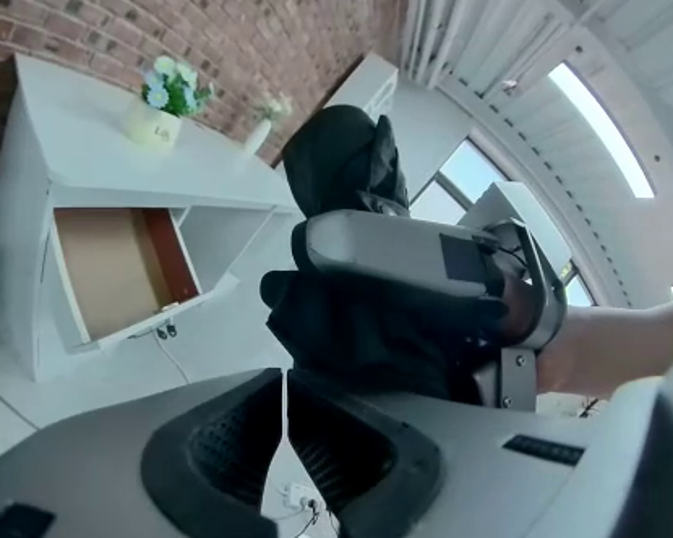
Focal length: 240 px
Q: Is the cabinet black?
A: No, the cabinet is white.
Q: If I'm looking through this camera, how far away is the point seen at (344, 164)? Roughly is fine.
A: 15 cm.
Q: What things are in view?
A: Gripper jaws, a gray device, black fabric, an arm, a white cabinet, an open drawer, flowers, a brick wall
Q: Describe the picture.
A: A tilted wide-angle view from a gripper shows an arm with a gray device strapped to it in front of black fabric, near a white cabinet with an open drawer and flowers on top.
Q: Tell me the distance from the viewpoint to the point seen at (109, 268). Roughly is fine.
A: 39 cm.
Q: Roughly how much farther back than pixel (244, 386) is pixel (438, 334)? Roughly is fine.
A: 3 cm.
